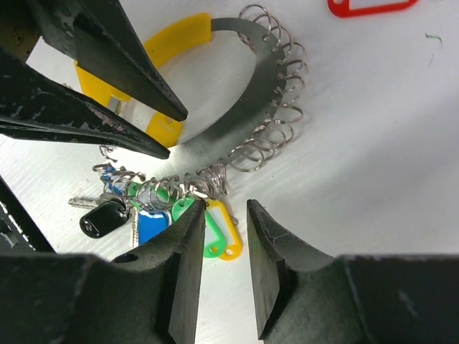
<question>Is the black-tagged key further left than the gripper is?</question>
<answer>Yes</answer>
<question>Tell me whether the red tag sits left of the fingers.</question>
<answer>No</answer>
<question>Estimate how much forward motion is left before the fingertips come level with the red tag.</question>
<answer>It's 8.6 centimetres.</answer>
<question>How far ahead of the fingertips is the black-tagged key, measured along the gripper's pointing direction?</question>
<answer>That'd be 2.6 centimetres.</answer>
